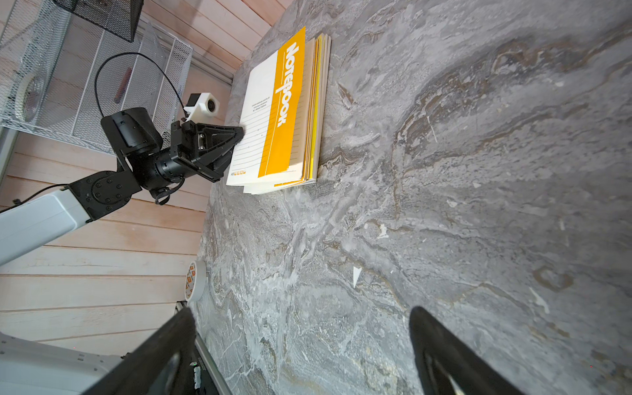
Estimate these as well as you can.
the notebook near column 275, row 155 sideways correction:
Left 1.7 in.
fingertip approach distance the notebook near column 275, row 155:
9.7 in.
